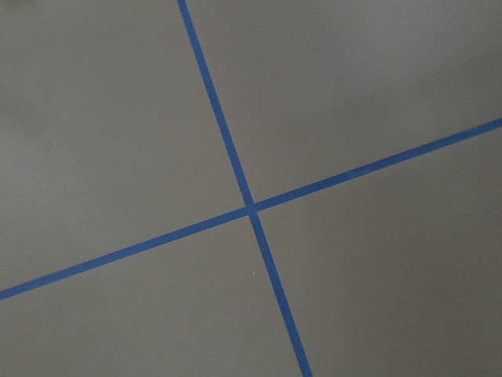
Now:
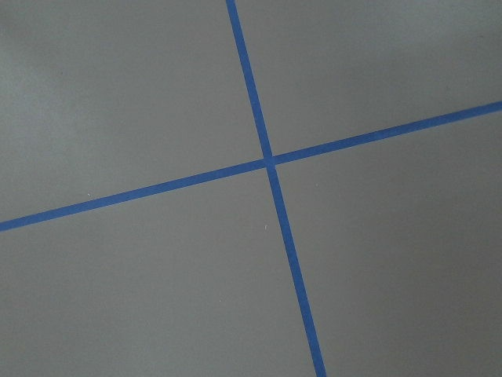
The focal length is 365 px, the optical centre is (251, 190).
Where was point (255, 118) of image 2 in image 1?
[234, 169]
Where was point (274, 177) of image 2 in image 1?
[257, 223]
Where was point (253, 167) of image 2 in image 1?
[236, 216]
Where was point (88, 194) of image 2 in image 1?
[80, 257]
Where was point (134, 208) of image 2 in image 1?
[125, 266]
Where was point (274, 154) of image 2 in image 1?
[255, 201]
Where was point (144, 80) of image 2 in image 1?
[127, 143]
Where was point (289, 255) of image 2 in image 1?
[279, 299]
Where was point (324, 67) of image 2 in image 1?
[294, 116]
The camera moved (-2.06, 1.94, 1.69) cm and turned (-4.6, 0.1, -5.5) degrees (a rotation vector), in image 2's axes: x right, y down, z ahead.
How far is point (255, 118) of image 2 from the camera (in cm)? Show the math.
Same point in image 1: (234, 169)
Lens distortion: small
Corrected for the turn = (234, 169) rotated by (4.6, -0.1, 5.5) degrees = (237, 138)
Disparity in y = 138 - 118 = 20 px
Pixels from centre = 138 - 190 = -52 px
Depth = (focal length * move down - pixels from centre * move ahead) / disparity = (365 * 1.94 - (-52) * 1.69) / 20 = (708.1 - (-87.88)) / 20 = 795.98 / 20 = 39.8 cm
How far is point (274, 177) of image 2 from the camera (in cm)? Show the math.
Same point in image 1: (257, 223)
Lens distortion: small
Corrected for the turn = (257, 223) rotated by (4.6, -0.1, 5.5) degrees = (255, 194)
Disparity in x = 255 - 274 = -19 px
Pixels from centre = 255 - 251 = 4 px
Depth = (focal length * move right - pixels from centre * move ahead) / disparity = (365 * (-2.06) - 4 * 1.69) / (-19) = (-751.9 - 6.76) / (-19) = -758.66 / (-19) = 39.9 cm
